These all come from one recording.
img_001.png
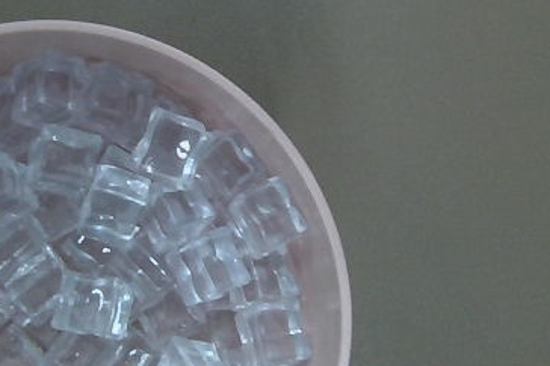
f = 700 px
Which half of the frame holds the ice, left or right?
left
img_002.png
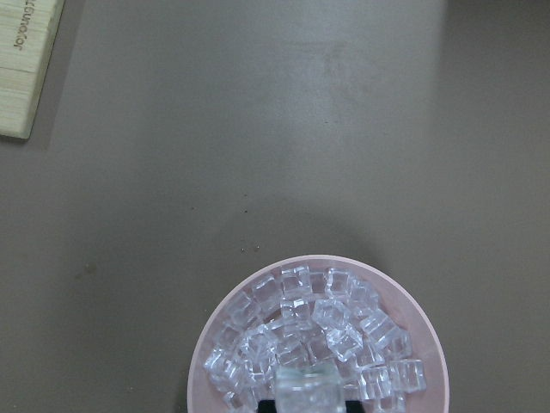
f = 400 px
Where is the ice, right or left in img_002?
right
